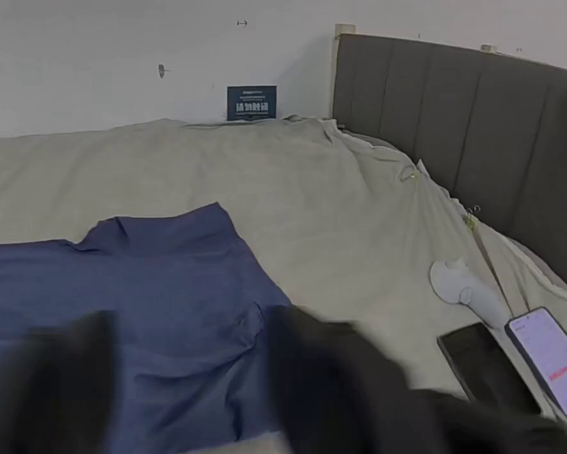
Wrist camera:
[request] Is pixel (x=515, y=137) or is pixel (x=292, y=86) the farther one from the camera? Reply in plain English.
[reply] Given pixel (x=515, y=137) and pixel (x=292, y=86), the farther one from the lens is pixel (x=292, y=86).
[request] Is pixel (x=437, y=107) or is pixel (x=392, y=4) the farther one from the camera? Reply in plain English.
[reply] Given pixel (x=437, y=107) and pixel (x=392, y=4), the farther one from the lens is pixel (x=392, y=4).
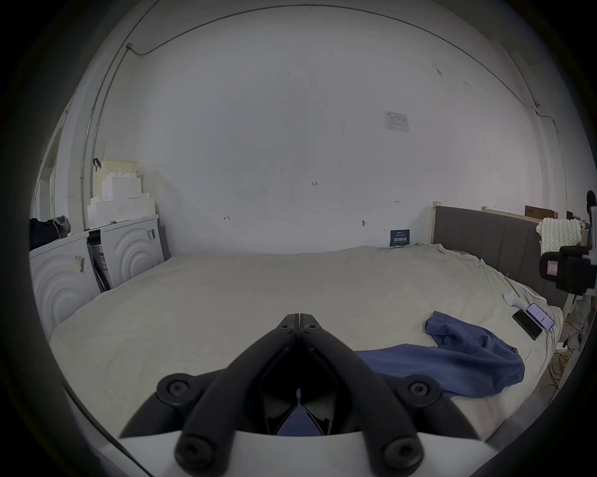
[request] Is pixel (x=289, y=344) or is pixel (x=232, y=284) the farther one from the camera? Reply in plain English.
[reply] Given pixel (x=289, y=344) and pixel (x=232, y=284), the farther one from the lens is pixel (x=232, y=284).
[request] Is pixel (x=416, y=371) or is pixel (x=386, y=111) the farther one from the camera? Reply in plain English.
[reply] Given pixel (x=416, y=371) and pixel (x=386, y=111), the farther one from the lens is pixel (x=386, y=111).
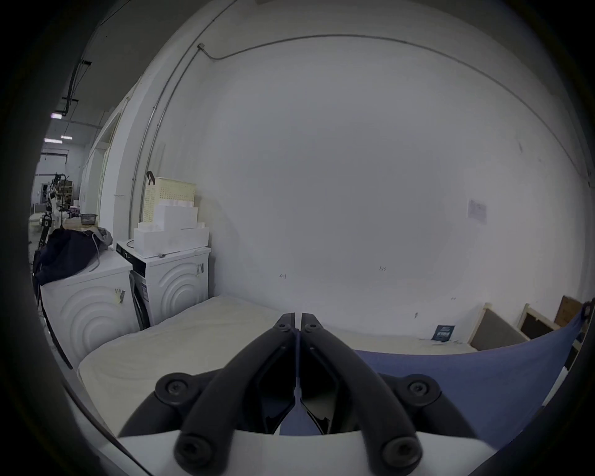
[request] Is pixel (x=399, y=309) or is pixel (x=257, y=187) the farther one from the camera? Reply in plain English.
[reply] Given pixel (x=399, y=309) and pixel (x=257, y=187), the farther one from the lens is pixel (x=257, y=187).
[request] Is pixel (x=170, y=158) or is pixel (x=416, y=112) the farther one from the camera? Reply in plain English.
[reply] Given pixel (x=170, y=158) and pixel (x=416, y=112), the farther one from the lens is pixel (x=170, y=158).
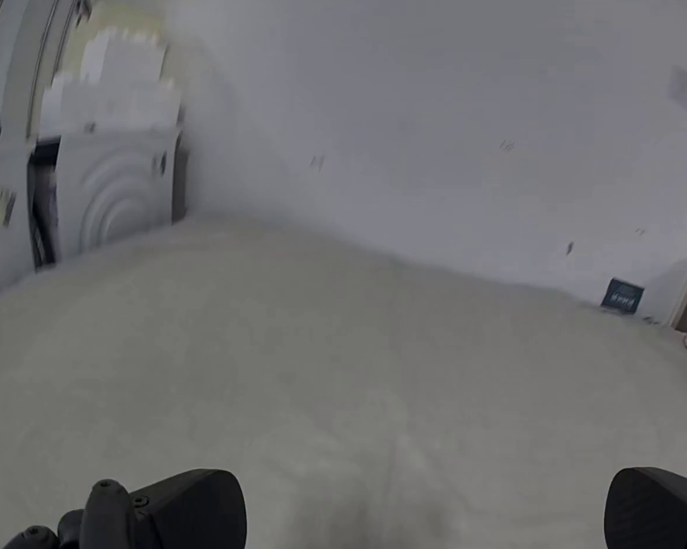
[request] Is pixel (x=435, y=140) or is pixel (x=235, y=390) the farther one from the camera? Reply in plain English.
[reply] Given pixel (x=435, y=140) and pixel (x=235, y=390), the farther one from the lens is pixel (x=435, y=140).
[request] Is pixel (x=160, y=412) or is pixel (x=454, y=390) the farther one from the camera? Reply in plain English.
[reply] Given pixel (x=160, y=412) and pixel (x=454, y=390), the farther one from the lens is pixel (x=454, y=390).
